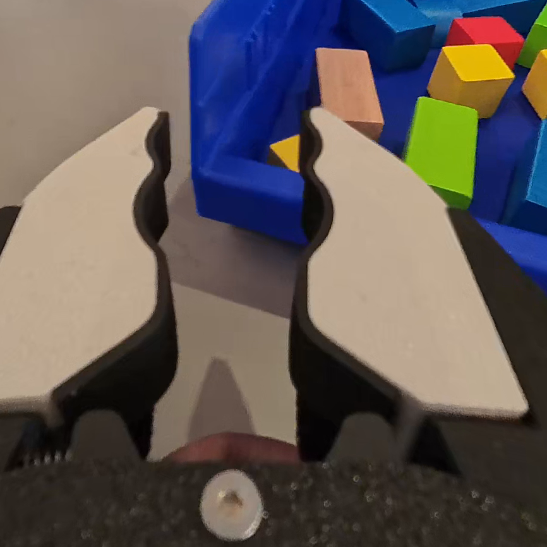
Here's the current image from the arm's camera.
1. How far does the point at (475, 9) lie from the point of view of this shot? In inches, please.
13.1 inches
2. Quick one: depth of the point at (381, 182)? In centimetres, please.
10.0 centimetres
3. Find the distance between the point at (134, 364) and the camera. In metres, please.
0.072 metres
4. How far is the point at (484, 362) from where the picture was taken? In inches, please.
2.9 inches
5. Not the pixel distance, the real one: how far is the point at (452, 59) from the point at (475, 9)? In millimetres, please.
108 millimetres
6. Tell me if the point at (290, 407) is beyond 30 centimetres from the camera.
No
